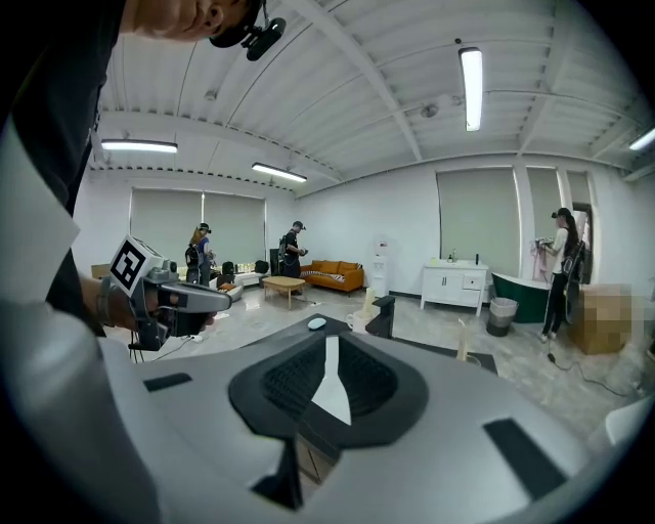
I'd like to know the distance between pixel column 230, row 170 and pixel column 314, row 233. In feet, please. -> 9 feet.
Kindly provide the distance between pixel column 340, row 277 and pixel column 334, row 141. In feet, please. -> 9 feet.
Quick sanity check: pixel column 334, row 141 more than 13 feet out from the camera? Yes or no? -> No.
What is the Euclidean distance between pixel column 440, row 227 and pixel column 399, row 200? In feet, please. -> 3 feet.
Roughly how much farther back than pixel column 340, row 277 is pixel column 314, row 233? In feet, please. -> 4 feet.
